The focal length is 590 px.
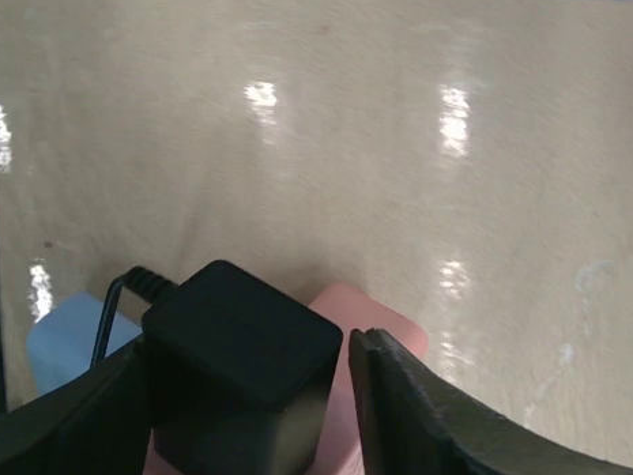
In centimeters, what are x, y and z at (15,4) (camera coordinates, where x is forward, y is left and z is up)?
(19.4, 10.2, 7.9)

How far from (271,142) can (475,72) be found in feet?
0.268

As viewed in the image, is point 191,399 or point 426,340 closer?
point 191,399

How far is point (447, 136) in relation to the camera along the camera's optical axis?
0.736 feet

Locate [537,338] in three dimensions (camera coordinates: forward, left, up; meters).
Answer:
(0.242, -0.090, -0.041)

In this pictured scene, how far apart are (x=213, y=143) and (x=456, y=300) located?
0.113 m

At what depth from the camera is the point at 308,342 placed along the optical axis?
0.392 feet

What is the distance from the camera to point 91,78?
0.201 m

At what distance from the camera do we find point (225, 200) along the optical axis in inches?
8.45

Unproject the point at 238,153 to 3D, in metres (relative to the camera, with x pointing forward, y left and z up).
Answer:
(0.213, 0.029, 0.031)

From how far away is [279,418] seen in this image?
0.114m

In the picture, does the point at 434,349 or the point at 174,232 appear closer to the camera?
the point at 174,232

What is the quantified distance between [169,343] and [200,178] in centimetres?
10.5

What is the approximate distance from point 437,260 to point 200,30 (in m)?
0.123

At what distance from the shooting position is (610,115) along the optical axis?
0.233 m

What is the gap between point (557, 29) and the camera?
0.225 m

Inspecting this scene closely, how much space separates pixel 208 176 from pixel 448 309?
107 millimetres

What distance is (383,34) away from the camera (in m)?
0.215

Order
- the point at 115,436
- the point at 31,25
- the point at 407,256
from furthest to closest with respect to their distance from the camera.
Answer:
the point at 407,256
the point at 31,25
the point at 115,436

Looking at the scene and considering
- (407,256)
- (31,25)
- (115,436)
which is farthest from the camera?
(407,256)

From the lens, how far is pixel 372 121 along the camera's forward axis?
0.219 meters

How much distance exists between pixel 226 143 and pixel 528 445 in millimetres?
157
